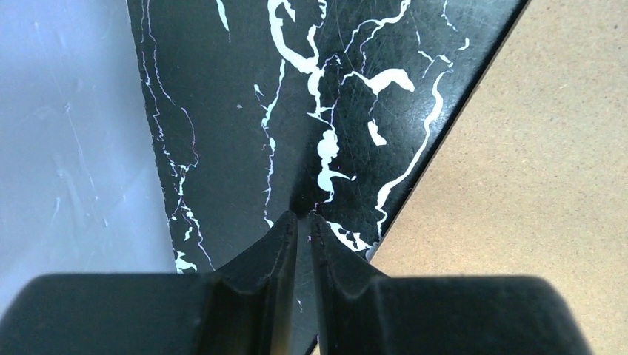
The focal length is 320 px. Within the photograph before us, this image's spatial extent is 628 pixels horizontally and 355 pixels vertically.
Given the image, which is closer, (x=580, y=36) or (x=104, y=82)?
(x=580, y=36)

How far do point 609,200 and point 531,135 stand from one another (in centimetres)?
4.2

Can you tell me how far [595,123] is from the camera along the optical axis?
4.11 inches

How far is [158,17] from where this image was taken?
4.50 inches

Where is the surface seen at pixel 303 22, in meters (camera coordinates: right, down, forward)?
(-0.002, -0.053, 0.107)

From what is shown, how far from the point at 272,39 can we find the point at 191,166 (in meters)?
0.069

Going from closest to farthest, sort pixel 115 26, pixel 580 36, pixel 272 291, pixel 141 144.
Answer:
1. pixel 272 291
2. pixel 580 36
3. pixel 115 26
4. pixel 141 144

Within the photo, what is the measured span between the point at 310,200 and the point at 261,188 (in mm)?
23

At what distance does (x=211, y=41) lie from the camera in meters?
0.115

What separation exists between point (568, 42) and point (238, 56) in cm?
10.6

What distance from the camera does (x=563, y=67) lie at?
0.098 meters

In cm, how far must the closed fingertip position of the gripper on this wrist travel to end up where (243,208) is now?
3.0

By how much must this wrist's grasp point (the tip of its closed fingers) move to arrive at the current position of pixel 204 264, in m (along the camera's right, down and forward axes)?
(-0.057, 0.030, 0.033)

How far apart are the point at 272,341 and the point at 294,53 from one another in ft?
0.297

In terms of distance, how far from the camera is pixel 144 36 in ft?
0.390

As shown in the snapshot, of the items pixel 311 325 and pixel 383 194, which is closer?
pixel 383 194

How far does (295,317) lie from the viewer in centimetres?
19.4

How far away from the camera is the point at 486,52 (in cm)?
10.1

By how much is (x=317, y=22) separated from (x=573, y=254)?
13.8 cm

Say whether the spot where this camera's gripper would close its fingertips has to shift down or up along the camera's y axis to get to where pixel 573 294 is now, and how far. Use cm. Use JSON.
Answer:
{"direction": "down", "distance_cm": 3.4}

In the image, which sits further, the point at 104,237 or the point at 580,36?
the point at 104,237

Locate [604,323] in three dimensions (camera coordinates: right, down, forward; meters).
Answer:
(0.139, 0.067, 0.148)

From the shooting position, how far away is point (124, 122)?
13.5 centimetres

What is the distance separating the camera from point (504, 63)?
0.100 meters

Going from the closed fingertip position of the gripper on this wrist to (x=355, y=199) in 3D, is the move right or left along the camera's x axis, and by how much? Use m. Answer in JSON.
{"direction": "right", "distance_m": 0.023}

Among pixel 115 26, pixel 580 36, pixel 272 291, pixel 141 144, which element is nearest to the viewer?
pixel 272 291

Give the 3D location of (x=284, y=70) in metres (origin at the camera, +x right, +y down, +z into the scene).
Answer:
(-0.009, -0.040, 0.116)
